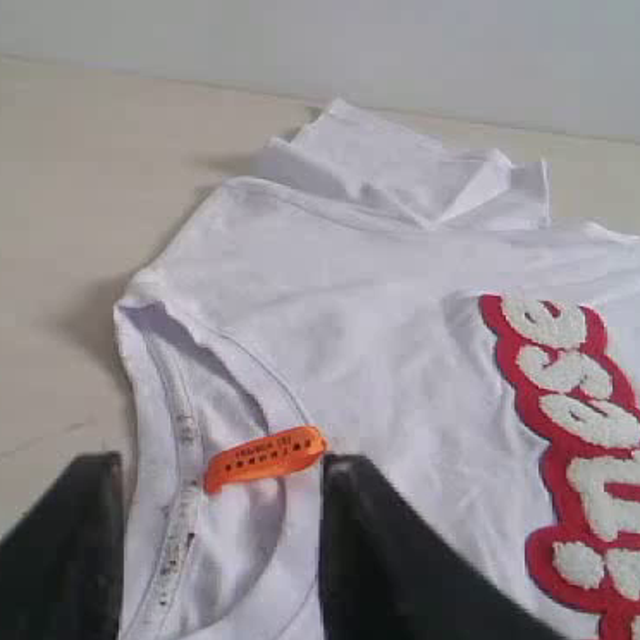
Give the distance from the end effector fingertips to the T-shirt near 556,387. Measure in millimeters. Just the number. 338
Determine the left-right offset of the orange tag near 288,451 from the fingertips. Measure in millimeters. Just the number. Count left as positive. -26
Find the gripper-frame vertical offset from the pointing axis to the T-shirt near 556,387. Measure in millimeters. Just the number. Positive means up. -119
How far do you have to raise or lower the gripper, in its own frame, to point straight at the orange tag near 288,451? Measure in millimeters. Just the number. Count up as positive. -107
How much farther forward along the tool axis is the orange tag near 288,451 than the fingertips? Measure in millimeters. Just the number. 192
